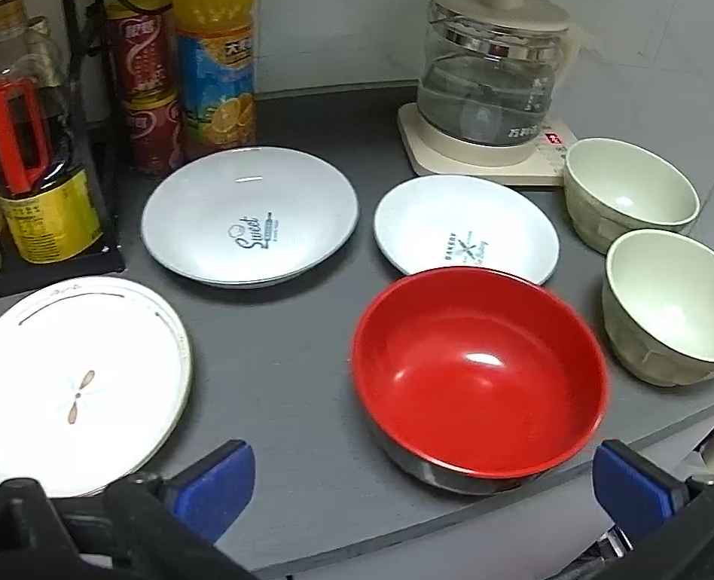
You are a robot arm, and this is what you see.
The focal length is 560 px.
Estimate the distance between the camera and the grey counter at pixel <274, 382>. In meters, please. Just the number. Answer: 0.420
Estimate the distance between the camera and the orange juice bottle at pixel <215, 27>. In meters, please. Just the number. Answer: 0.485
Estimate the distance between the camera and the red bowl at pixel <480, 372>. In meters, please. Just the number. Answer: 0.410
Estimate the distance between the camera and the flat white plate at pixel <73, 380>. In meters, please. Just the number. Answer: 0.403
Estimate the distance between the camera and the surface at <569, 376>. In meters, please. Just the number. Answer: 0.373
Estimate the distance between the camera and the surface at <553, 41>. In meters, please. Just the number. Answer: 0.504
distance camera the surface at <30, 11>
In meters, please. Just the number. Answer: 0.469
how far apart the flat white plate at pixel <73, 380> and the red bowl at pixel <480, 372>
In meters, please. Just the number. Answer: 0.319
